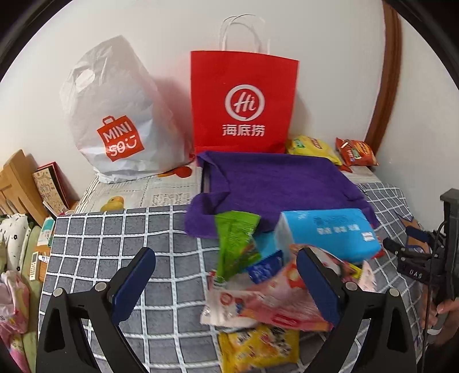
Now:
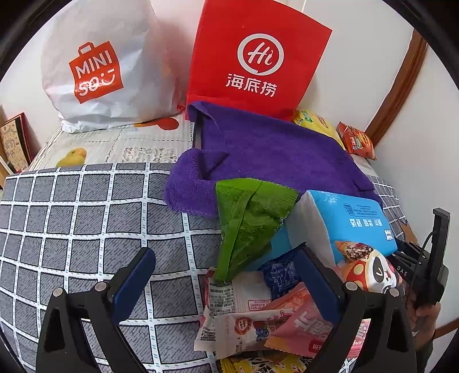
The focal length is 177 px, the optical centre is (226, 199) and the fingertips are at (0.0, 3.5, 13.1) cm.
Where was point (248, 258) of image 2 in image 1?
[238, 263]
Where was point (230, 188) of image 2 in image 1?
[222, 219]
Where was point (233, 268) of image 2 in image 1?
[227, 269]
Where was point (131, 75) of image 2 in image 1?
[148, 140]
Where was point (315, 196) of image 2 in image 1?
[287, 216]
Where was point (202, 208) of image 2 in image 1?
[209, 233]
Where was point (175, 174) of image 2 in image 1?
[189, 212]
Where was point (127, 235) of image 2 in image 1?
[160, 254]
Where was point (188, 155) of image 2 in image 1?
[196, 198]
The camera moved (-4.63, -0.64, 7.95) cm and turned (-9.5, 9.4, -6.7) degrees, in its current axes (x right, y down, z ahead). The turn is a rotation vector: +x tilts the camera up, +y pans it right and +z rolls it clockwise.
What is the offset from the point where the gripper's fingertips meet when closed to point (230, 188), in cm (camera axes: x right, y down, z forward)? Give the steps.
Match in image 1: (222, 219)
Lens distortion: small
Corrected for the turn = (222, 219) rotated by (9.5, -9.4, 6.7) degrees = (192, 187)
Disparity in x = 192 − 230 = -38 px
Pixels from centre = 192 − 226 = -34 px
Depth = (focal length × move right − pixels from centre × move ahead) / disparity = (177 × (-4.63) − (-34) × 7.95) / (-38) = (-819.51 − (-270.3)) / (-38) = -549.21 / (-38) = 14.5 cm
Right of the camera = (x − centre x) × depth / focal length = (230 − 226) × 14.5 / 177 = 0.3 cm
Down from the camera = (y − centre y) × depth / focal length = (188 − 199) × 14.5 / 177 = -0.9 cm
Offset = (right, down, depth) − fingertips = (0.3, -0.9, 14.5) − (0.0, 3.5, 13.1) = (0.3, -4.4, 1.4) cm
If I closed now, would that point be between the fingertips? no
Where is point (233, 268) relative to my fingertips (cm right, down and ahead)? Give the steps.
Match in image 1: (227, 269)
Lens distortion: small
Corrected for the turn = (227, 269) rotated by (9.5, -9.4, 6.7) degrees = (192, 236)
Disparity in x = 192 − 233 = -41 px
Pixels from centre = 192 − 226 = -34 px
Depth = (focal length × move right − pixels from centre × move ahead) / disparity = (177 × (-4.63) − (-34) × 7.95) / (-41) = (-819.51 − (-270.3)) / (-41) = -549.21 / (-41) = 13.4 cm
Right of the camera ≈ 0.6 cm
Down from the camera ≈ 5.5 cm
Offset = (right, down, depth) − fingertips = (0.6, 5.5, 13.4) − (0.0, 3.5, 13.1) = (0.6, 2.0, 0.3) cm
If I closed now, would that point be between the fingertips? no
